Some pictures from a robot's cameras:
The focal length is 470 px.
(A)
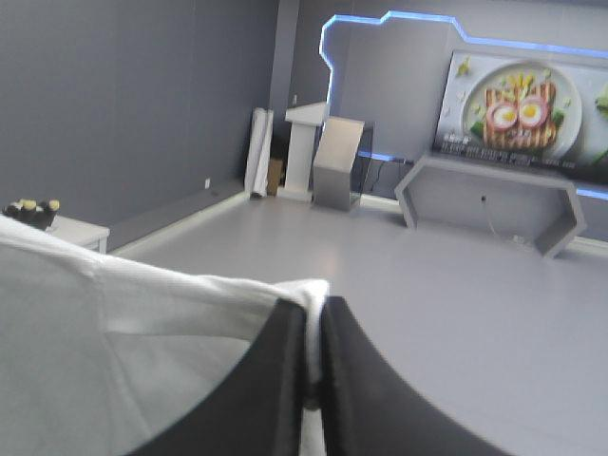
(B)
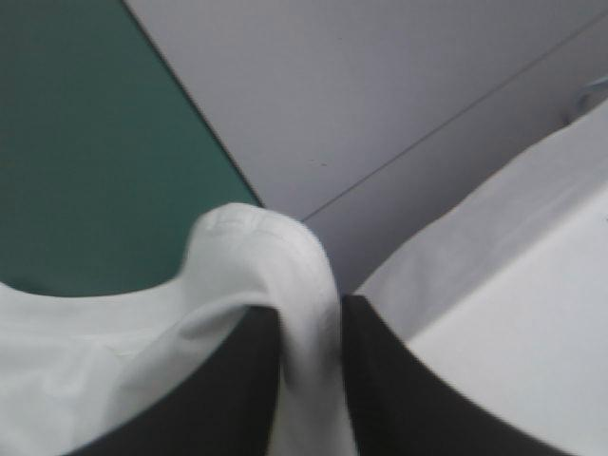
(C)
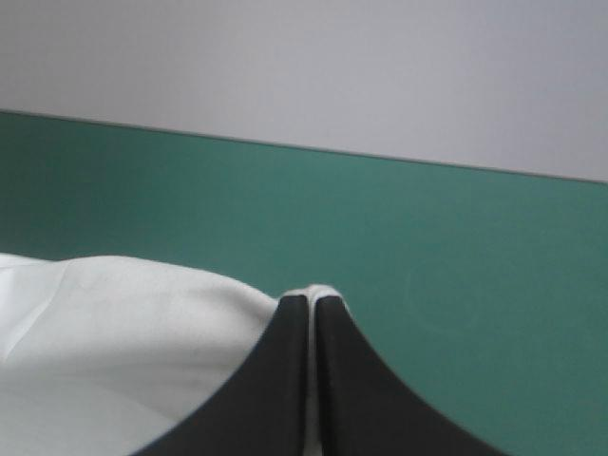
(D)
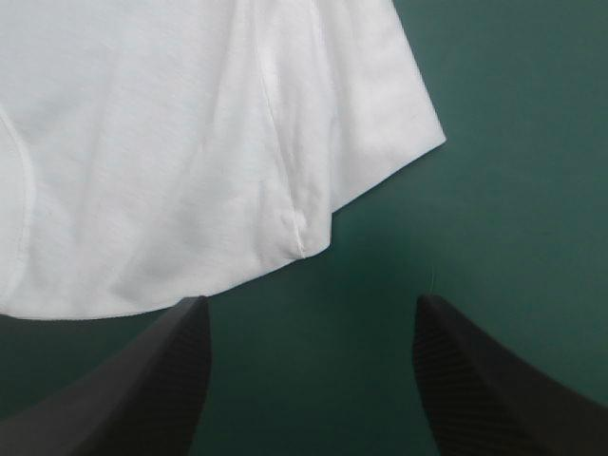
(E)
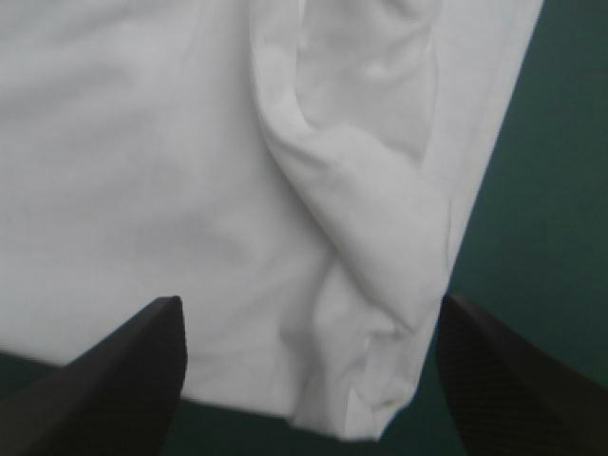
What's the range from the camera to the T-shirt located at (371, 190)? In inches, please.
Roughly 8.8 inches.
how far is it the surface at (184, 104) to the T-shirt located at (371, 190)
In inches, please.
Roughly 3.8 inches.
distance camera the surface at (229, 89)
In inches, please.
Roughly 8.6 inches.
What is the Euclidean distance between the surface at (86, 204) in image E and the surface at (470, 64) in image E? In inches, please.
Roughly 7.6 inches.
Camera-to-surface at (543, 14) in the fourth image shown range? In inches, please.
Roughly 9.2 inches.
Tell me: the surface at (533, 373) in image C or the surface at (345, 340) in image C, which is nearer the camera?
The surface at (345, 340) in image C.
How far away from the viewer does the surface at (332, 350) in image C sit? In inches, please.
Roughly 3.5 inches.
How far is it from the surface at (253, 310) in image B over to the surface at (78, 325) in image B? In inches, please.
Roughly 5.2 inches.
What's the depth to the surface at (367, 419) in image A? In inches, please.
Roughly 2.7 inches.
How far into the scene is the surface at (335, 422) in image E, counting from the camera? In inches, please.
Roughly 9.5 inches.
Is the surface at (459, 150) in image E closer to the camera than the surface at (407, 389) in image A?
Nope.
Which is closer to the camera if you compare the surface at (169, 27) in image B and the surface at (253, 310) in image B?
The surface at (253, 310) in image B.
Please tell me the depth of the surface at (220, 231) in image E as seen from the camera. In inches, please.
Roughly 9.0 inches.
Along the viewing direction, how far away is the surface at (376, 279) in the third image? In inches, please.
Roughly 15.3 inches.
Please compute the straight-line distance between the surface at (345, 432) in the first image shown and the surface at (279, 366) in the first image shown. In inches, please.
Roughly 0.8 inches.
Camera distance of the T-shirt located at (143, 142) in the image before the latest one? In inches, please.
Roughly 9.8 inches.
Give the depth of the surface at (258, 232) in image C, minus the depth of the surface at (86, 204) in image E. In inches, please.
6.3 inches.
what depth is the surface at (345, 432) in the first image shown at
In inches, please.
Roughly 2.6 inches.
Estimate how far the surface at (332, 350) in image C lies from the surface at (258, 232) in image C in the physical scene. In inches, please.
Roughly 11.9 inches.
